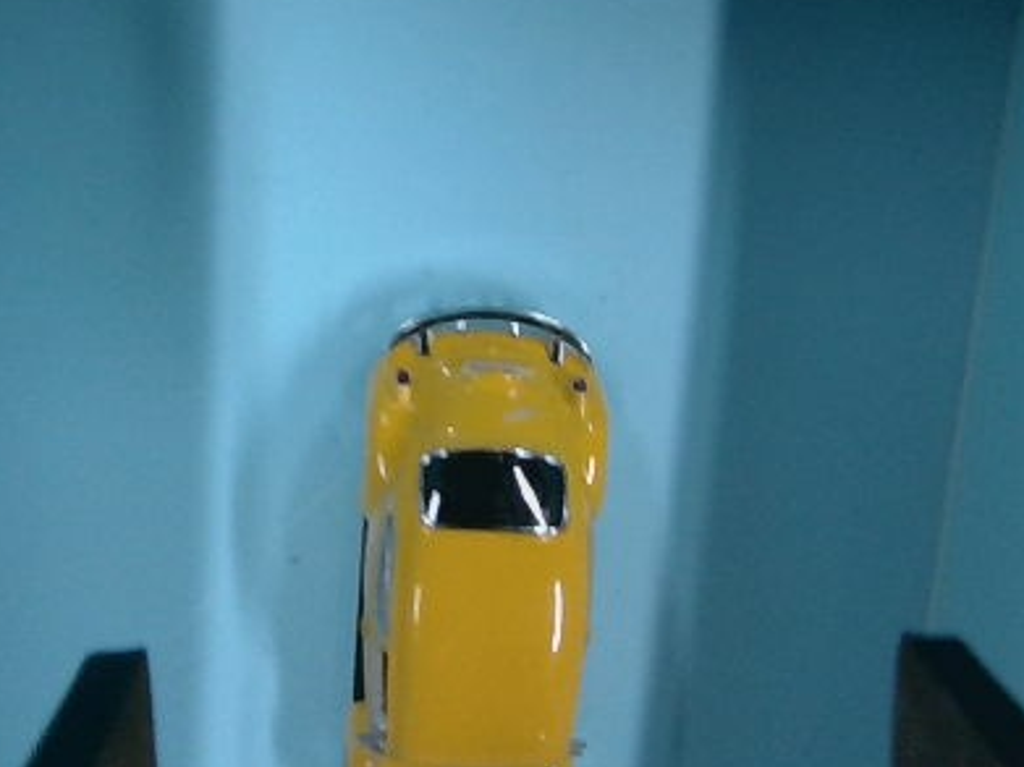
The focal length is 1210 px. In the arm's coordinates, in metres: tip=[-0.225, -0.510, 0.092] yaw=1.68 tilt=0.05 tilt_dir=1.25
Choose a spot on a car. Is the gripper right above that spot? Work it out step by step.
Car: at (485, 417)
Spot straight below the gripper: (476, 517)
Gap right in the image ≈ 0.003 m
Gap up in the image ≈ 0.017 m
Image right, in the arm's axes = (cos(yaw), sin(yaw)) = (cos(1.68), sin(1.68)) = (-0.109, 0.994)
Image up, in the arm's axes = (-sin(yaw), cos(yaw)) = (-0.994, -0.109)
Move = gap right × image right + gap up × image up = 0.003 × (-0.109, 0.994) + 0.017 × (-0.994, -0.109) = (-0.017, 0.001) m
New position = tip + move = (-0.225, -0.510) + (-0.017, 0.001) = (-0.242, -0.509) m
Distance to move = √((-0.017)² + 0.001²) = 0.017 m
Lined up (within 0.02 m)? 0.017 < 0.02, so yes
